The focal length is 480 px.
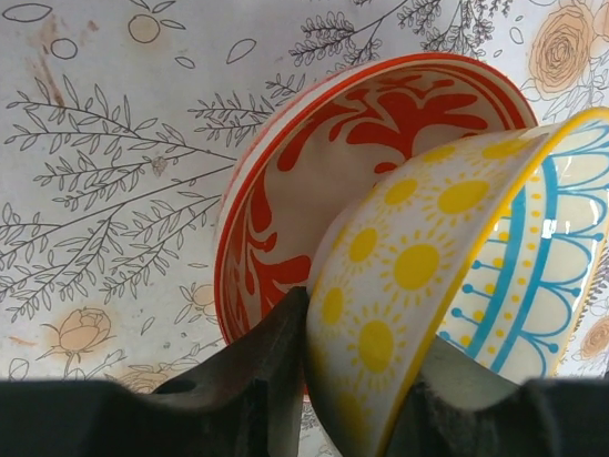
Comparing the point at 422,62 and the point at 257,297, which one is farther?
the point at 257,297

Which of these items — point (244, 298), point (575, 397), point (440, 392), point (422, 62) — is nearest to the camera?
point (575, 397)

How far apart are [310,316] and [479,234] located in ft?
0.16

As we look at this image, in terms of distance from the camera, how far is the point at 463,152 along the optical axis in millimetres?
103

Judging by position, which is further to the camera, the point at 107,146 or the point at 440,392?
the point at 107,146

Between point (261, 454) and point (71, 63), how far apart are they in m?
0.12

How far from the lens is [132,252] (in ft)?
0.57

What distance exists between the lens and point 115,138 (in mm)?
156

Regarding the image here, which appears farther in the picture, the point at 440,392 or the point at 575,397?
the point at 440,392

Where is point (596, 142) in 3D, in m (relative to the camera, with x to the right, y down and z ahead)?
(0.078, -0.023, 0.122)

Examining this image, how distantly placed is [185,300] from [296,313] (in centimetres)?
8.3

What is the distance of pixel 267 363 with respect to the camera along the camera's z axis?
0.09m

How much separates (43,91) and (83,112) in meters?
0.01

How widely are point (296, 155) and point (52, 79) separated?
0.07 m

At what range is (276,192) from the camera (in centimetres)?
14.9

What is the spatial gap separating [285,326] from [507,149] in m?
0.06

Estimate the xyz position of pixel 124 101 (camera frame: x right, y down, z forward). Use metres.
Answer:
(-0.055, -0.039, 0.152)

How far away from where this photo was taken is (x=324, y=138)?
0.491ft

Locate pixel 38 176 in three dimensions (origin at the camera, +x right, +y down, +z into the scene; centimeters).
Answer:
(-8.0, -1.6, 15.2)

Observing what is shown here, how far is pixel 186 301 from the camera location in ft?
0.63

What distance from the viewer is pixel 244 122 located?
0.555 ft

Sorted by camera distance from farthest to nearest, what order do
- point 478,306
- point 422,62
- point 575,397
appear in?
point 478,306 → point 422,62 → point 575,397

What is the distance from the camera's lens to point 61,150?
0.15m
